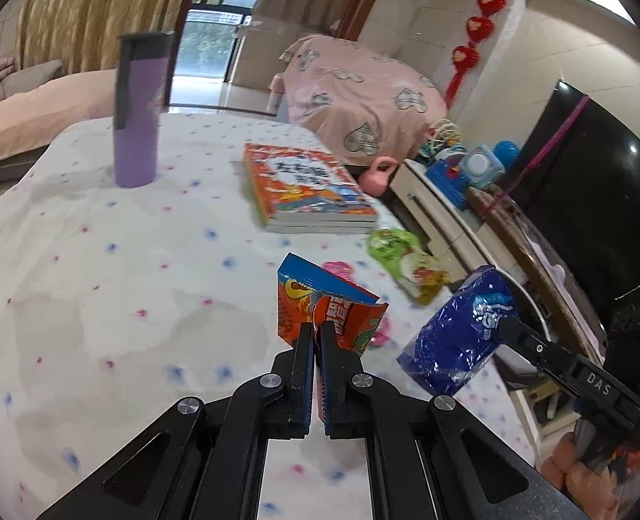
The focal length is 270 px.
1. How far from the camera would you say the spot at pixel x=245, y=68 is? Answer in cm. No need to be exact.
256 centimetres or so.
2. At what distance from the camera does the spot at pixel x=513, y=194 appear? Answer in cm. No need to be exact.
I'd estimate 99 centimetres.
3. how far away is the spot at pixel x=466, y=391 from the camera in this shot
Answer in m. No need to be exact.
Approximately 0.24 metres.
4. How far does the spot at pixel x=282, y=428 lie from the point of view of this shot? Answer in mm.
About 65 millimetres from the camera.
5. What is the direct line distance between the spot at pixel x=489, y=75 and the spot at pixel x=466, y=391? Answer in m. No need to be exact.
Estimated: 1.70 metres.
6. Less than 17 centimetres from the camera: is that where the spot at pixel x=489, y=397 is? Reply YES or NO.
NO
